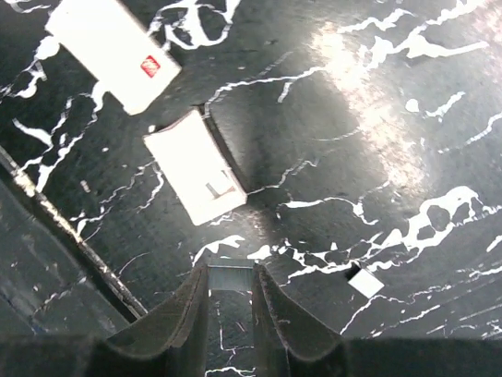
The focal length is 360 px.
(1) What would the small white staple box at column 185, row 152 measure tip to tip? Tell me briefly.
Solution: close to 5 centimeters
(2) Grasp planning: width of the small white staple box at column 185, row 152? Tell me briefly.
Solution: About 3 centimeters across.
